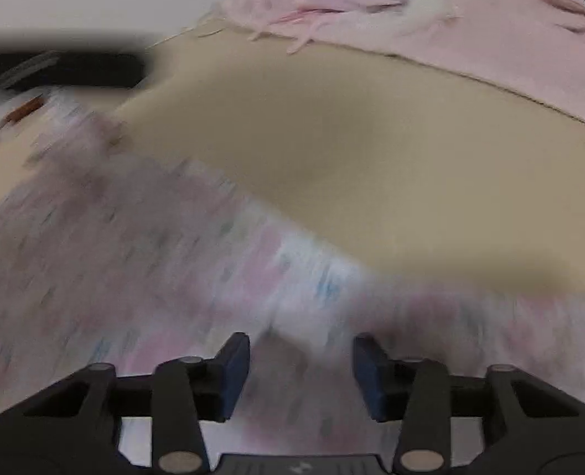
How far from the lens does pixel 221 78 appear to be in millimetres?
386

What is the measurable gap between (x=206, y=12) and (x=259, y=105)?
0.337m

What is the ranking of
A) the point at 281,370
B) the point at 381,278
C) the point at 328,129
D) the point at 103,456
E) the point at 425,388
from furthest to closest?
the point at 328,129 > the point at 381,278 > the point at 281,370 > the point at 425,388 > the point at 103,456

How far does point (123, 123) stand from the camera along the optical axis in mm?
351

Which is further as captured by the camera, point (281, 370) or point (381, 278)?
point (381, 278)

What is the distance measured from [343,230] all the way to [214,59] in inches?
12.10

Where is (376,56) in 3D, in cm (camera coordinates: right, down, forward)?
(8.3, -18.3, 38.2)

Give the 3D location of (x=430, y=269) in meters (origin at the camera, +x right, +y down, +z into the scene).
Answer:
(0.068, 0.016, 0.195)

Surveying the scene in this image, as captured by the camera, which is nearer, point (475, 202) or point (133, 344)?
point (133, 344)

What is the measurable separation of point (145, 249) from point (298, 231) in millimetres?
86

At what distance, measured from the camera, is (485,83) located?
32.2 centimetres

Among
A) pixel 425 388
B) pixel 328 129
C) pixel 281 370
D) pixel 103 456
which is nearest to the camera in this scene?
pixel 103 456

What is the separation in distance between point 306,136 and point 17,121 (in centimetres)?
38.4

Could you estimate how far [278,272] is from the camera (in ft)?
0.655

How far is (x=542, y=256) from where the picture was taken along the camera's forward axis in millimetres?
189

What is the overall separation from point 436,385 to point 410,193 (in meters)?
0.170

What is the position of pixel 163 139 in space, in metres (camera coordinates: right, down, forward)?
(-0.105, -0.080, 0.316)

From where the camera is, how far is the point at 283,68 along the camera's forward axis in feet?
1.253

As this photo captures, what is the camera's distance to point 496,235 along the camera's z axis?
0.204 metres

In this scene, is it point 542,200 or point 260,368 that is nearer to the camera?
point 260,368

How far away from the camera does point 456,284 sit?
0.187 m

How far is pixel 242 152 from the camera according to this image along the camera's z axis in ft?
0.940

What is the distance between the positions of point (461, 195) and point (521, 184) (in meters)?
0.044
